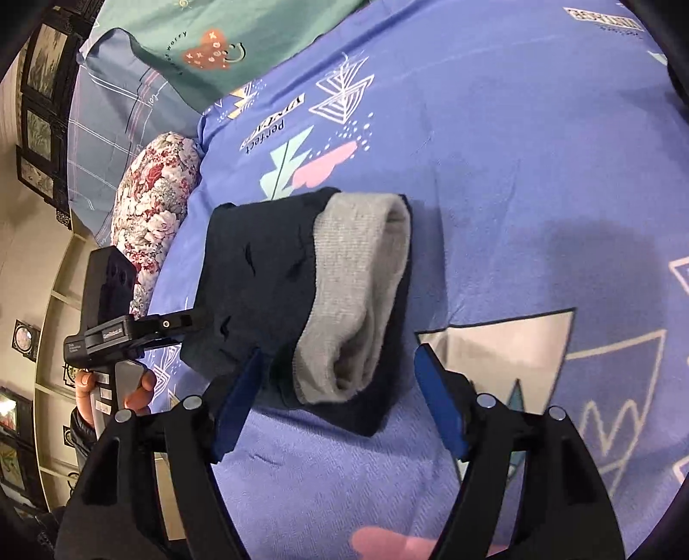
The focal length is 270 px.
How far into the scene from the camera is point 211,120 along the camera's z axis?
564 millimetres

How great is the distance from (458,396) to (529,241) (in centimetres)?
9.9

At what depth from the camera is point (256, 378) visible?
0.097 meters

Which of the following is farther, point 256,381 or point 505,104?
point 505,104

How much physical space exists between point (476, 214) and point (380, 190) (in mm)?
84

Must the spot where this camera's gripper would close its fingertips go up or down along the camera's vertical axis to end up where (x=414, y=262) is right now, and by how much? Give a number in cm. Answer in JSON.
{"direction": "up", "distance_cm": 4.8}

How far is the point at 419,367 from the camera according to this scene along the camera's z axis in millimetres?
106

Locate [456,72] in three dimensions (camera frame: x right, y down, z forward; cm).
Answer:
(12.0, -21.7, 19.1)

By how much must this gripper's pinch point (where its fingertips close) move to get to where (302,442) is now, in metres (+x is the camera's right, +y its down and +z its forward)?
(-0.025, 0.064, 0.013)

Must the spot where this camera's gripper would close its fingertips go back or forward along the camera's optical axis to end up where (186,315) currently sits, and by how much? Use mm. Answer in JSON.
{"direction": "forward", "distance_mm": 55}

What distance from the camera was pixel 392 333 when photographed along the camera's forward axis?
5.83 inches

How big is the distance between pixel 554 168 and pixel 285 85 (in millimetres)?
484

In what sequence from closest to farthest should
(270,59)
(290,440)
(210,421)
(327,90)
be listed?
(210,421), (290,440), (327,90), (270,59)

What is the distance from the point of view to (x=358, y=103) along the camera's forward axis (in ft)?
0.893

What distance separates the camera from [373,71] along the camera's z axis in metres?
0.268

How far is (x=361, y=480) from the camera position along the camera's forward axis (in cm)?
11.1

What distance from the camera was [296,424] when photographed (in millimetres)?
152

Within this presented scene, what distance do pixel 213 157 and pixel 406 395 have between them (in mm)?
646

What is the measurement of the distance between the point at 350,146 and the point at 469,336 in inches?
8.65

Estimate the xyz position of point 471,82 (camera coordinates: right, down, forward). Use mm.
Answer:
(126, -190, 177)

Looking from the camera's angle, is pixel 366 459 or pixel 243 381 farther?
pixel 366 459

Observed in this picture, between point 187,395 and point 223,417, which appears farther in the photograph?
point 187,395

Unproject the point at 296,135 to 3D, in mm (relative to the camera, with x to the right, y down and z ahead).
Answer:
(-63, -210, 337)

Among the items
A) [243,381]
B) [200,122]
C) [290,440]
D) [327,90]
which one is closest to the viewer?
[243,381]

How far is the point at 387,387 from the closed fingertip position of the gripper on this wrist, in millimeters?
33

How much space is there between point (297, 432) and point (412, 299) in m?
0.112

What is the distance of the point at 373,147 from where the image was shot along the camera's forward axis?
229 millimetres
